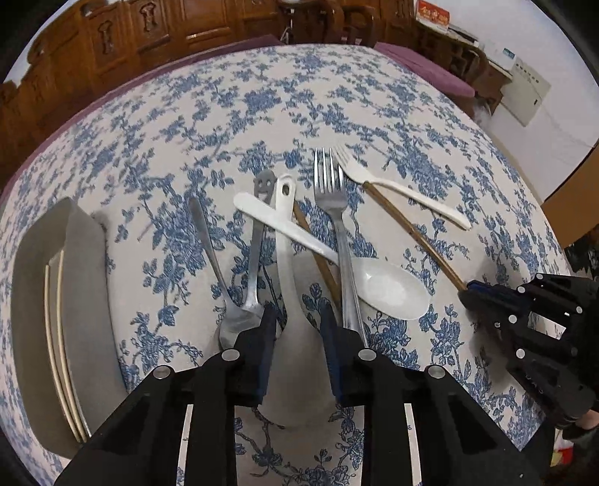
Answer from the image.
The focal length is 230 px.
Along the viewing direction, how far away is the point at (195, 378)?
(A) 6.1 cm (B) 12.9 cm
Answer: A
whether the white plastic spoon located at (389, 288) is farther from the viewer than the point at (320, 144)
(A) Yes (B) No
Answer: B
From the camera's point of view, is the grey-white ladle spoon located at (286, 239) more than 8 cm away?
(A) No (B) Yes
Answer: B
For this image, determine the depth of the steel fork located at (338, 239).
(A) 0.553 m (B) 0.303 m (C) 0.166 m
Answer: C
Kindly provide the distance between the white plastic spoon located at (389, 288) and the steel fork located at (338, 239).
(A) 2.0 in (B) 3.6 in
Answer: A
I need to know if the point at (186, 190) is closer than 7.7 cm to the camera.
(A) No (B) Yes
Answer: A
